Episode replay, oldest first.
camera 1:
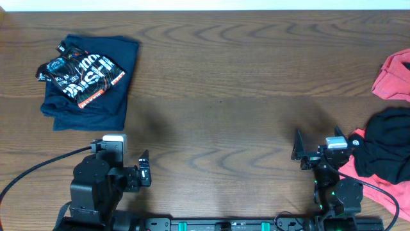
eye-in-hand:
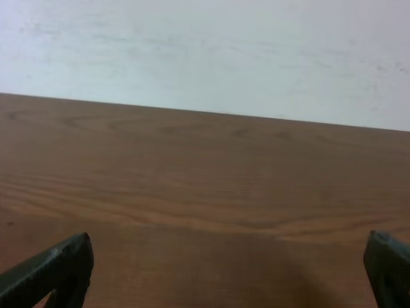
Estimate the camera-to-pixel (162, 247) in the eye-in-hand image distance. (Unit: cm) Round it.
30 centimetres
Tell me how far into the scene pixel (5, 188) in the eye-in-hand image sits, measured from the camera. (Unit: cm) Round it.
37 centimetres
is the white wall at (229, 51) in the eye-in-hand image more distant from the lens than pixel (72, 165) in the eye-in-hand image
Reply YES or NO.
YES
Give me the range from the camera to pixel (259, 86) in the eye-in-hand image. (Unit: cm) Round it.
57 centimetres
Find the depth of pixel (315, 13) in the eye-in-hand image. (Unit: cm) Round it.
49 centimetres
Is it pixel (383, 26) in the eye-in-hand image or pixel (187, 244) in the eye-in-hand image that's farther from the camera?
pixel (383, 26) in the eye-in-hand image
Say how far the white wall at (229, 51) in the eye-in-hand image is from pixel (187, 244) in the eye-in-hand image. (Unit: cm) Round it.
39 centimetres
